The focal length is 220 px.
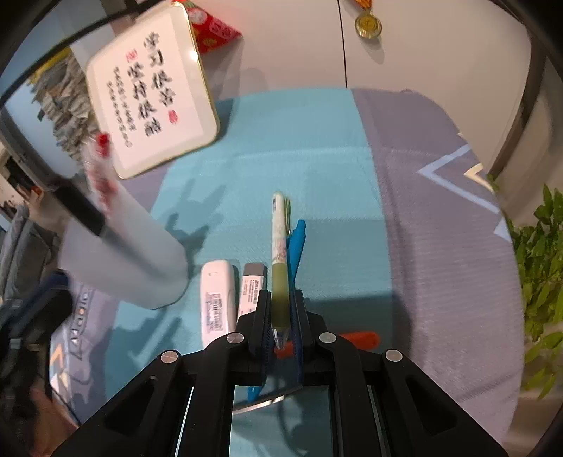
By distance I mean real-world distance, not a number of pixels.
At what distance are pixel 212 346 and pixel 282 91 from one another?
1.266 feet

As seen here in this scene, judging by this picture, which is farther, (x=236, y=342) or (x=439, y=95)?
(x=439, y=95)

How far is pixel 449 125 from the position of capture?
0.21m

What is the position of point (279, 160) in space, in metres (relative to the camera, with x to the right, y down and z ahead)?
(0.000, -0.086, 0.222)

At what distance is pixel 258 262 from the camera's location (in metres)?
0.16

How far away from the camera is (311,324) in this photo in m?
0.09

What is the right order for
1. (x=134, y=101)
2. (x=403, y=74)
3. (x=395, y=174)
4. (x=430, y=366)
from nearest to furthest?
1. (x=430, y=366)
2. (x=395, y=174)
3. (x=134, y=101)
4. (x=403, y=74)

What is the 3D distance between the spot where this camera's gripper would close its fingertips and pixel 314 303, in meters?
0.03

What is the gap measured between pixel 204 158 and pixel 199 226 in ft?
0.36

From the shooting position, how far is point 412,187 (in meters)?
0.17

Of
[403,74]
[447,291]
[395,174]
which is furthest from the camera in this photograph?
[403,74]

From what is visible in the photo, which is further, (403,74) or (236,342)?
(403,74)

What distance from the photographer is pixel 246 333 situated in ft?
0.28

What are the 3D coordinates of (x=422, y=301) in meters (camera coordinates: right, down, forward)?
(0.104, 0.045, 0.130)

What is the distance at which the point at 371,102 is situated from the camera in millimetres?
256

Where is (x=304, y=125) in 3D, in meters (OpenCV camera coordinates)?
(0.032, -0.146, 0.248)

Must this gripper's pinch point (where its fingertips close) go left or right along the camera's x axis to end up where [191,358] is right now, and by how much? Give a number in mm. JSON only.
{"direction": "left", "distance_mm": 36}

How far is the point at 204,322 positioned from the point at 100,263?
8.2 centimetres

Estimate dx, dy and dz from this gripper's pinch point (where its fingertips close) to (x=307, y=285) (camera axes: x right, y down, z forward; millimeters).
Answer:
(19, -3, 26)

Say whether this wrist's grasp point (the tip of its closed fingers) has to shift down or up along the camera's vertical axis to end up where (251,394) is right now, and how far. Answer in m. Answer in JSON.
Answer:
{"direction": "down", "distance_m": 0.067}

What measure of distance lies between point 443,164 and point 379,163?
8.2 centimetres

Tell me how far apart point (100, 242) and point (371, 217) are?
0.20 metres

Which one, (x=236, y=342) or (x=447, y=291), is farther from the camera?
(x=447, y=291)

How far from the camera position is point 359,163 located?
7.87 inches

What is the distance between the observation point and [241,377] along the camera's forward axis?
67 mm

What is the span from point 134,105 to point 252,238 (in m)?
0.27

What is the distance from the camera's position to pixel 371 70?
0.36 m
